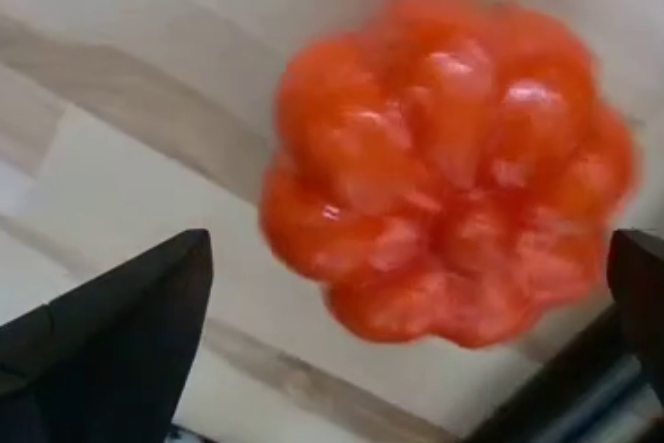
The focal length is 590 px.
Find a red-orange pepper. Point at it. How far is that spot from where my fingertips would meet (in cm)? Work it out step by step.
Where the fingertips would meet: at (427, 262), depth ≈ 10.9 cm
Red-orange pepper: at (450, 182), depth ≈ 11.1 cm
Ahead = object depth - fingertip depth = 11.1 - 10.9 = 0.2 cm
Right of the fingertips ≈ 0.5 cm
Down from the fingertips ≈ -1.5 cm
Distance = √(ahead² + right² + down²) = √(0.2² + 0.5² + (-1.5)²) = 1.6 cm
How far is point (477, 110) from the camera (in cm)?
10.8
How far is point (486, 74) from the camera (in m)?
0.108
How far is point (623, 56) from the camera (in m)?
0.155
